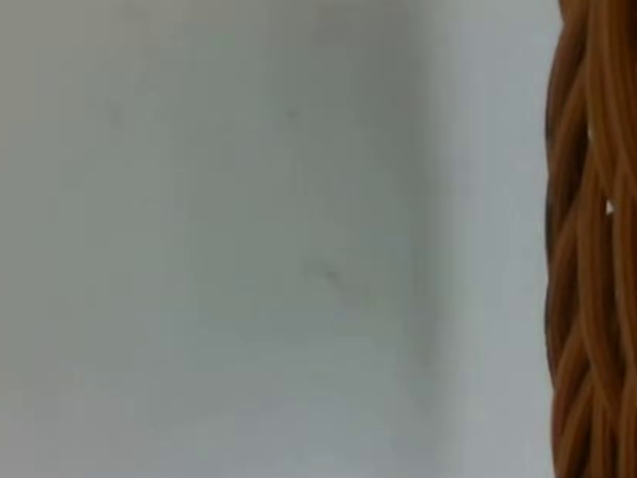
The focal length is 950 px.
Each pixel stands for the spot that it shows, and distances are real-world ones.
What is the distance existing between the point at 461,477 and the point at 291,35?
0.178 m

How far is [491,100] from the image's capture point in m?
0.388

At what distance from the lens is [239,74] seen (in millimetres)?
340

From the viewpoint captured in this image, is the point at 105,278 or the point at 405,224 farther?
the point at 405,224

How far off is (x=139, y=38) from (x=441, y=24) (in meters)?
0.124

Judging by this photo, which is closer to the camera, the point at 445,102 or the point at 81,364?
the point at 81,364

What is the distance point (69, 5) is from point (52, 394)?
126mm

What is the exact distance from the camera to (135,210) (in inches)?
12.43

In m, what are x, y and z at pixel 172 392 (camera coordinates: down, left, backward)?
(0.051, 0.049, -0.315)

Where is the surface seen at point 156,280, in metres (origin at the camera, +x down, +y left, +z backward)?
(0.014, 0.054, -0.317)

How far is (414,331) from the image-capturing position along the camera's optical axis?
0.363 metres

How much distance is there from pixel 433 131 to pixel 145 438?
16.0cm

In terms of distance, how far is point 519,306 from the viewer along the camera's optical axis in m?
0.386

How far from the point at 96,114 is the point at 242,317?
8.4cm

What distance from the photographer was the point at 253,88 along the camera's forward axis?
1.123 feet

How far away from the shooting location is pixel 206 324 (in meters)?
0.324

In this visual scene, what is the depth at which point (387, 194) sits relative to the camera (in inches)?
14.29

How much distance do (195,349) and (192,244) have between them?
36 millimetres

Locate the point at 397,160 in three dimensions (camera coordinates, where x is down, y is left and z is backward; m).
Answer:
(-0.030, -0.030, -0.366)

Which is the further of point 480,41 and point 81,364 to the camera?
point 480,41

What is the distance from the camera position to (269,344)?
13.18 inches
